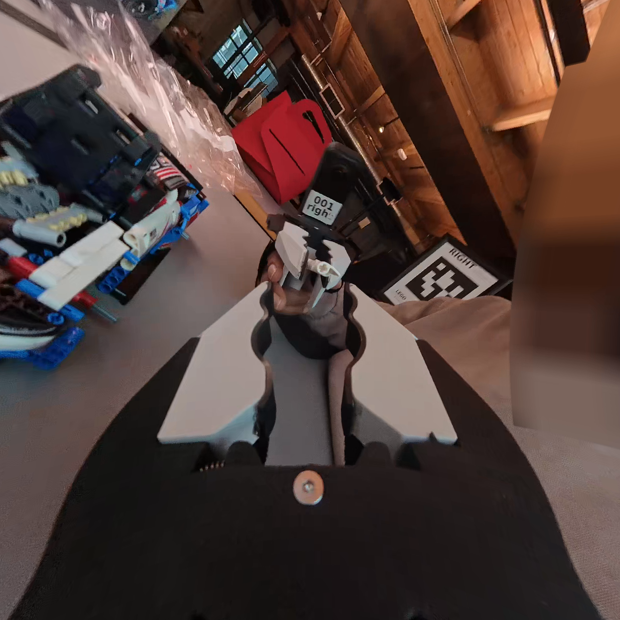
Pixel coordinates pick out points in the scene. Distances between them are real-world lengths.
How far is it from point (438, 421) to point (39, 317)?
14.1cm

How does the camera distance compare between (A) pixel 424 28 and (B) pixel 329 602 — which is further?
(A) pixel 424 28

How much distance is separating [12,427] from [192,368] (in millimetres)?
87

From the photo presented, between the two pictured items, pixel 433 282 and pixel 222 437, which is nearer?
pixel 222 437

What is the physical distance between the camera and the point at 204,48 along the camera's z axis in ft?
14.714

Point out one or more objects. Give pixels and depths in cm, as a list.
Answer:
- red bag [282, 147]: 90.2 cm

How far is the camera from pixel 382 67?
3636 millimetres

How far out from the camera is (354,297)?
0.118 meters

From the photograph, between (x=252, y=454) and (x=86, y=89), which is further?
(x=86, y=89)

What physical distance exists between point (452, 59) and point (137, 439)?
4534mm

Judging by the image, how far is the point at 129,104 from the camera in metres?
0.381

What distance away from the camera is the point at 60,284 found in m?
0.115

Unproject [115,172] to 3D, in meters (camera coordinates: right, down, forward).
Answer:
(-0.105, -0.074, 0.140)

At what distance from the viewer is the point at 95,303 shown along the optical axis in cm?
14.4

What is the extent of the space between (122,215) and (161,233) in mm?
37

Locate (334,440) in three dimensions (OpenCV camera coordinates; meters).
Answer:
(0.027, 0.146, 0.290)

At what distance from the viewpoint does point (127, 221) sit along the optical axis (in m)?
0.159

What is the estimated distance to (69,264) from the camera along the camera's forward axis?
0.122 metres
